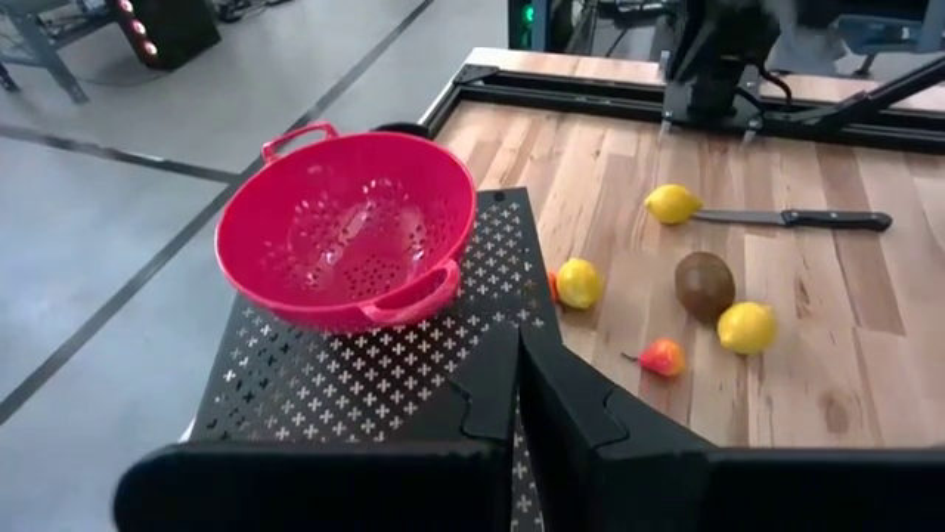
Question: Which direction should the yellow fruit at <746, 322> be nudged, right or left, to bring it sideways toward the red colander in the picture?
Answer: Left

Question: In the camera view, does sliding the yellow fruit at <746, 322> toward the red colander mean moving it right or left?
Answer: Left

